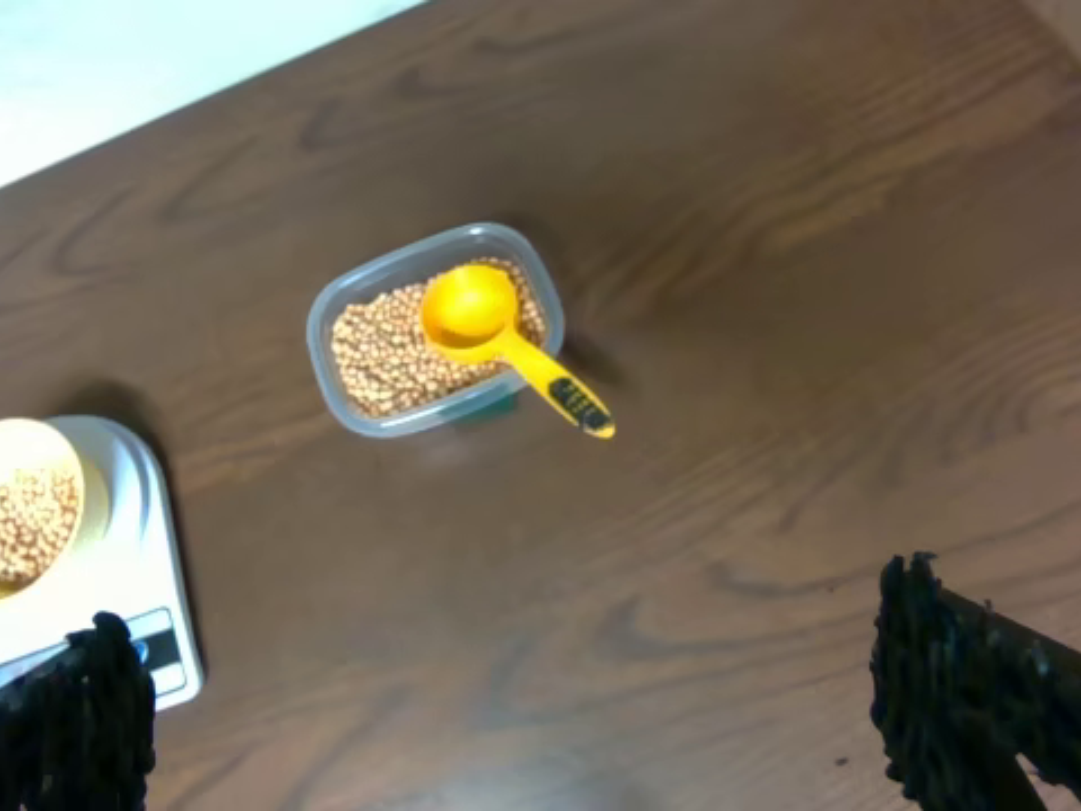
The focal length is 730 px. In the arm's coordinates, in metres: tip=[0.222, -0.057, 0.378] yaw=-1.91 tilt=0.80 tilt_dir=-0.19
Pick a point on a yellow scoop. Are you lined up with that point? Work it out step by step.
Yellow scoop: at (469, 305)
Spot straight below the gripper: (576, 675)
Gap right in the image ~ -0.061 m
Gap up in the image ~ 0.229 m
Image right, in the arm's axes = (cos(yaw), sin(yaw)) = (cos(-1.91), sin(-1.91)) = (-0.333, -0.943)
Image up, in the arm's axes = (-sin(yaw), cos(yaw)) = (0.943, -0.333)
Move = gap right * image right + gap up * image up = -0.061 * (-0.333, -0.943) + 0.229 * (0.943, -0.333) = (0.236, -0.019) m
Goal = tip + move = (0.222, -0.057) + (0.236, -0.019) = (0.458, -0.076) m
Distance to move = sqrt(0.236**2 + (-0.019)**2) = 0.237 m
Lined up (within 0.02 m)? 0.237 >= 0.02, so no
